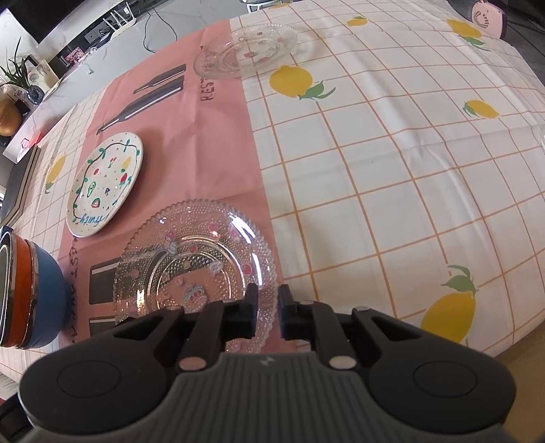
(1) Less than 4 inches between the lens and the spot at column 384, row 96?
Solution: no
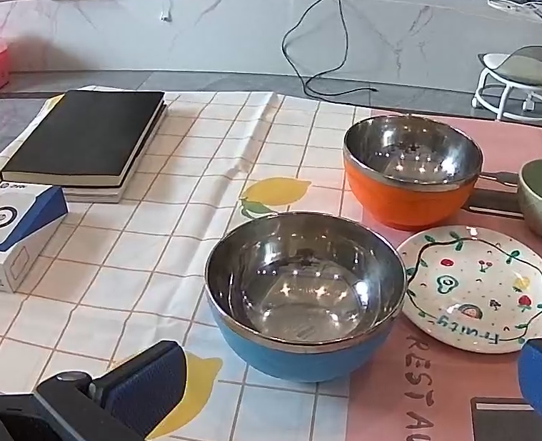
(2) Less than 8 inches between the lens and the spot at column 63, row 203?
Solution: no
